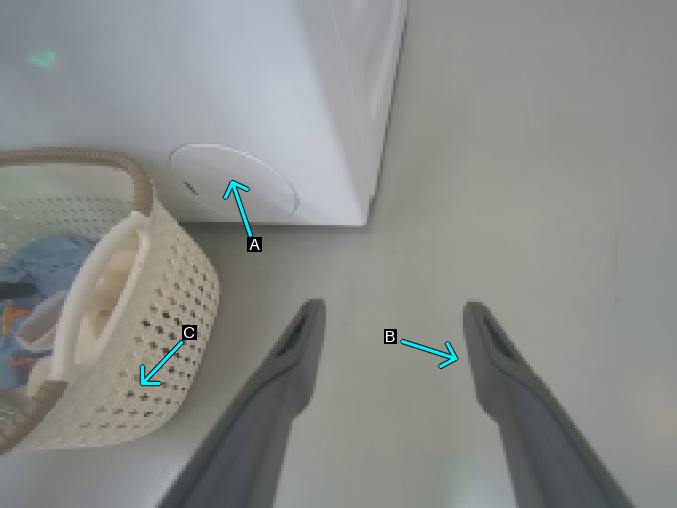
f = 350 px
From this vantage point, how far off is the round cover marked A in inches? 12.0
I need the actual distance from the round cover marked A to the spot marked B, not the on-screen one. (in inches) 9.4
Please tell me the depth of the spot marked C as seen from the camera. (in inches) 10.2
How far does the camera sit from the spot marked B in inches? 10.8
